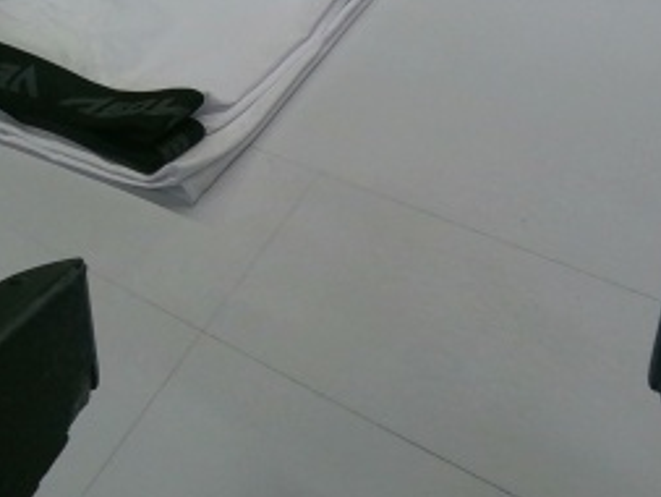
How far into the scene is the spot at column 536, row 391, counting from the camera in metres? Tell me briefly.
Close to 0.201 meters.
Where in the image can you see the garment? Not visible? Then just say missing.
column 197, row 9
